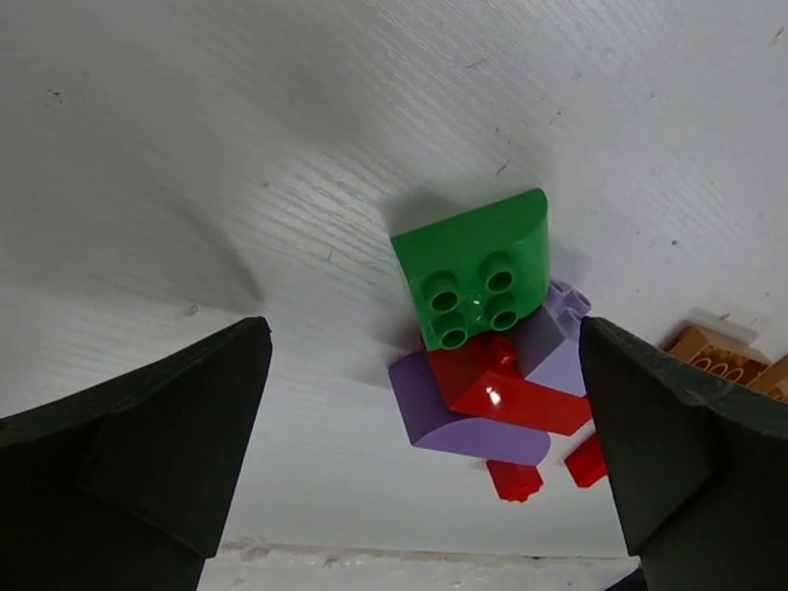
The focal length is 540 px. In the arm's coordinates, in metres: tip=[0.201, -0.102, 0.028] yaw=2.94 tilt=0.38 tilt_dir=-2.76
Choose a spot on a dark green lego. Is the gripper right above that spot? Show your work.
Dark green lego: at (475, 266)
Where the gripper would land: (419, 325)
Gap right in the image: about 0.016 m
Gap up in the image: about 0.018 m
Image right, in the arm's axes = (cos(yaw), sin(yaw)) = (cos(2.94), sin(2.94)) = (-0.980, 0.200)
Image up, in the arm's axes = (-sin(yaw), cos(yaw)) = (-0.200, -0.980)
Move = gap right * image right + gap up * image up = 0.016 * (-0.980, 0.200) + 0.018 * (-0.200, -0.980) = (-0.019, -0.014) m
New position = tip + move = (0.201, -0.102) + (-0.019, -0.014) = (0.182, -0.116) m
Distance to move = sqrt((-0.019)^2 + (-0.014)^2) = 0.024 m
Lined up (within 0.02 m)? 0.024 >= 0.02, so no
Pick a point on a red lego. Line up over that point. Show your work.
Red lego: at (515, 480)
Where the gripper would land: (419, 325)
Gap right in the image: about 0.043 m
Gap up in the image: about -0.121 m
Image right, in the arm's axes = (cos(yaw), sin(yaw)) = (cos(2.94), sin(2.94)) = (-0.980, 0.200)
Image up, in the arm's axes = (-sin(yaw), cos(yaw)) = (-0.200, -0.980)
Move = gap right * image right + gap up * image up = 0.043 * (-0.980, 0.200) + (-0.121) * (-0.200, -0.980) = (-0.018, 0.127) m
New position = tip + move = (0.201, -0.102) + (-0.018, 0.127) = (0.183, 0.025) m
Distance to move = sqrt((-0.018)^2 + 0.127^2) = 0.128 m
Lined up to begin with (within 0.02 m)? 0.128 >= 0.02, so no
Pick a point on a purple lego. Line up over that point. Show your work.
Purple lego: at (432, 426)
Where the gripper would land: (419, 325)
Gap right in the image: about 0.000 m
Gap up in the image: about -0.037 m
Image right, in the arm's axes = (cos(yaw), sin(yaw)) = (cos(2.94), sin(2.94)) = (-0.980, 0.200)
Image up, in the arm's axes = (-sin(yaw), cos(yaw)) = (-0.200, -0.980)
Move = gap right * image right + gap up * image up = 0.000 * (-0.980, 0.200) + (-0.037) * (-0.200, -0.980) = (0.007, 0.036) m
New position = tip + move = (0.201, -0.102) + (0.007, 0.036) = (0.208, -0.066) m
Distance to move = sqrt(0.007^2 + 0.036^2) = 0.037 m
Lined up to begin with (within 0.02 m)? 0.037 >= 0.02, so no
